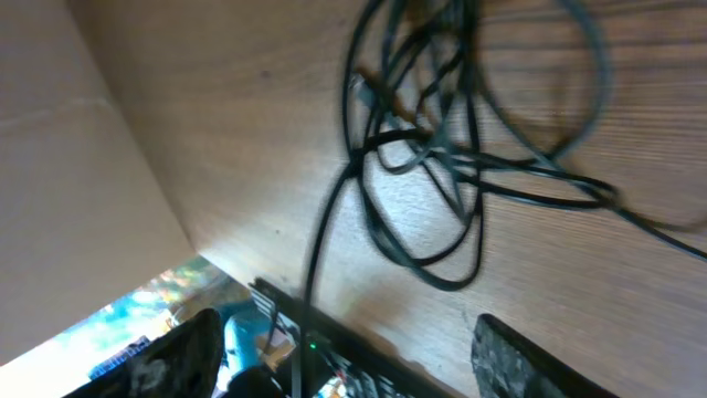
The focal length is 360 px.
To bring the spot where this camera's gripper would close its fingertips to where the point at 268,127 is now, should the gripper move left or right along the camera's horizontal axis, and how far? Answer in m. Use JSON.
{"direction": "left", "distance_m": 0.082}

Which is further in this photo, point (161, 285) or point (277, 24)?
point (161, 285)

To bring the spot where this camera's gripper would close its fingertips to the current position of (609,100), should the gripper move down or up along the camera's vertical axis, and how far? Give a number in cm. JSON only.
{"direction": "up", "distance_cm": 7.7}

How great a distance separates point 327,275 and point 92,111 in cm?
63.5

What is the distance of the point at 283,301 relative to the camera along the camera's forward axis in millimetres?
566

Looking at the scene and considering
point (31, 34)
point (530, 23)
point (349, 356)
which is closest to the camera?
point (530, 23)

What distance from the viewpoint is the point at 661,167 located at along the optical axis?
150 mm

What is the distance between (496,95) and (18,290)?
35.58 inches

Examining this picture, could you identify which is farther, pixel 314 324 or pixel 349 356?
pixel 314 324

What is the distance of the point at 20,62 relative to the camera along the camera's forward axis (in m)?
0.634

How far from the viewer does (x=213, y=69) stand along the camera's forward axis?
38.4 cm

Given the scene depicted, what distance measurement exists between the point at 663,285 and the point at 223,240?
635mm

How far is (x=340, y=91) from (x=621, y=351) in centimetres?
24.0

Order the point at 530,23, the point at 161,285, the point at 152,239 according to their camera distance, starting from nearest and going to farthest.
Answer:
the point at 530,23, the point at 152,239, the point at 161,285

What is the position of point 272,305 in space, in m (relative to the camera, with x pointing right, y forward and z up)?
(-0.125, 0.574, -0.173)

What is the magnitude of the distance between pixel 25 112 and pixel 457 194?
80.0 centimetres

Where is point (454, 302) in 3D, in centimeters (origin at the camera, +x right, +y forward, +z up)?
(8.4, 28.8, -8.4)

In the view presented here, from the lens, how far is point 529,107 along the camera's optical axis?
0.577ft

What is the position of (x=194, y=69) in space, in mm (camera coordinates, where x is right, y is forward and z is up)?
(-181, 414, 150)

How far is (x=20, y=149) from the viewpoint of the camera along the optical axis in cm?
65.5

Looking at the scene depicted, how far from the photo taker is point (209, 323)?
0.086m

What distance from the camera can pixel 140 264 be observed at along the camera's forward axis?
2.722 feet

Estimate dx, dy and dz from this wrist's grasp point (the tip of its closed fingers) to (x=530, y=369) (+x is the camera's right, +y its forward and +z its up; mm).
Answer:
(33, -29, 3)

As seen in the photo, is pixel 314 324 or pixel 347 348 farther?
pixel 314 324

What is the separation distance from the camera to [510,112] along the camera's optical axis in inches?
7.23

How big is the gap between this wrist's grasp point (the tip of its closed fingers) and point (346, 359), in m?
0.388
